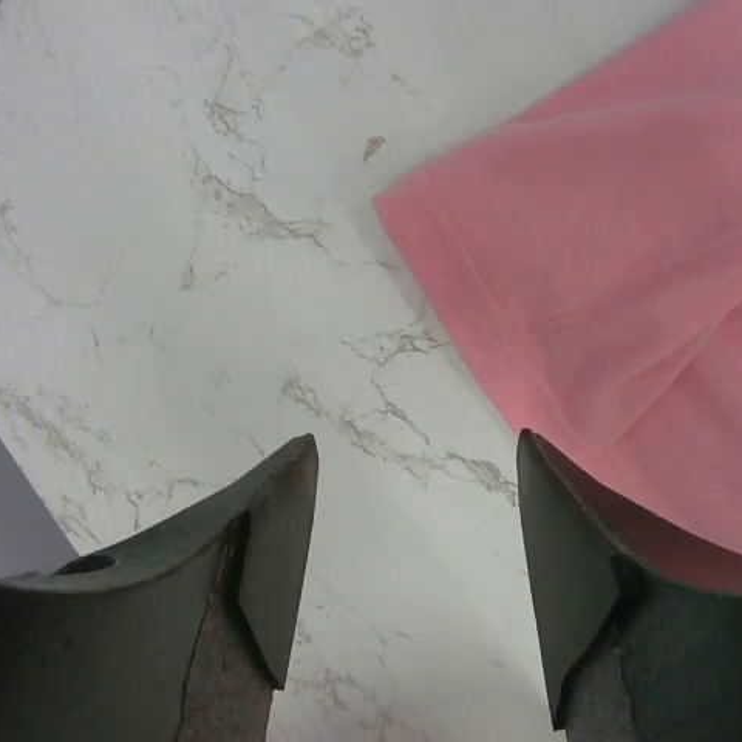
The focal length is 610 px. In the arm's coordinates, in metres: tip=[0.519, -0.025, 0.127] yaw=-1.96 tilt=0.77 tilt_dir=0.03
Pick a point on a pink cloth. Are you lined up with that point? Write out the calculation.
Pink cloth: at (662, 262)
Where the gripper would land if lowered vertically: (512, 373)
Error right in the picture ≈ 0.053 m
Error up in the picture ≈ 0.044 m
Picture right, in the arm's axes = (cos(yaw), sin(yaw)) = (cos(-1.96), sin(-1.96)) = (-0.379, -0.925)
Picture up, in the arm's axes = (-sin(yaw), cos(yaw)) = (0.925, -0.379)
Move = error right · picture right + error up · picture up = 0.053 · (-0.379, -0.925) + 0.044 · (0.925, -0.379) = (0.021, -0.066) m
New position = tip + move = (0.519, -0.025) + (0.021, -0.066) = (0.540, -0.091) m
Length of the move = √(0.021² + (-0.066)²) = 0.069 m
Lined up (within 0.02 m)? 0.069 ≥ 0.02, so no
